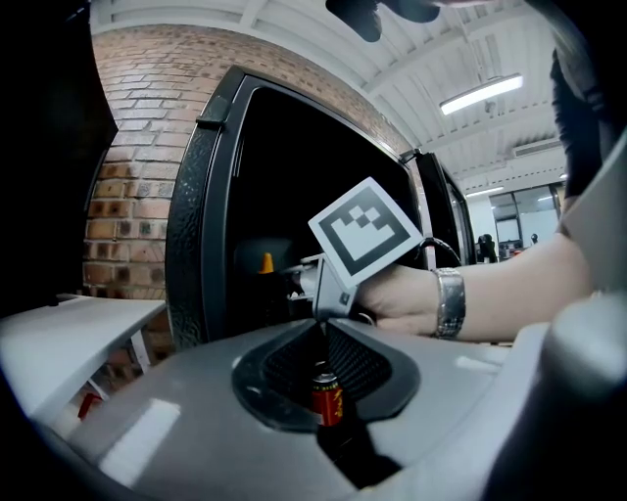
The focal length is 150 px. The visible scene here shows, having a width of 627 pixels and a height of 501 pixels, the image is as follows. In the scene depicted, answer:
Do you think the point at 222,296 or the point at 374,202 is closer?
the point at 222,296

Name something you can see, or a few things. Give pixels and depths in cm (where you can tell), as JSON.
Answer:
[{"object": "fridge", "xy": [200, 196], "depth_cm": 7.3}, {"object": "brick wall", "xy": [127, 147]}, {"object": "metal watch", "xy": [449, 301]}, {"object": "small red can", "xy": [327, 397]}]

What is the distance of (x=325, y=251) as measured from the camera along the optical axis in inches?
4.55

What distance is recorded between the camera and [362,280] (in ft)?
0.333

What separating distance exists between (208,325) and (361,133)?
27.6 cm

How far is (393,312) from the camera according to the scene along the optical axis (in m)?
0.114

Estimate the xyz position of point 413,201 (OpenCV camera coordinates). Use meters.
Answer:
(0.200, -0.096, 0.268)

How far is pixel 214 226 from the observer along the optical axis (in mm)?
77

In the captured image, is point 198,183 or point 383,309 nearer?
point 198,183

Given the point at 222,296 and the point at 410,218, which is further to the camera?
the point at 410,218

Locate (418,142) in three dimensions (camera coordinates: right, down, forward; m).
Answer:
(1.884, -1.955, 2.080)

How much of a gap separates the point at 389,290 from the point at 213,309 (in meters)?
0.127

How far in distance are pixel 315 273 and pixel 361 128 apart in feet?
0.744

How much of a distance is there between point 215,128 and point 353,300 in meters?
0.166

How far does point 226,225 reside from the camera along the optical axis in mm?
82

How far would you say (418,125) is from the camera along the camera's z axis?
5.638 ft

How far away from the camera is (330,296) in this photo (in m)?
0.116

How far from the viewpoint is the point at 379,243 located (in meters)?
0.102
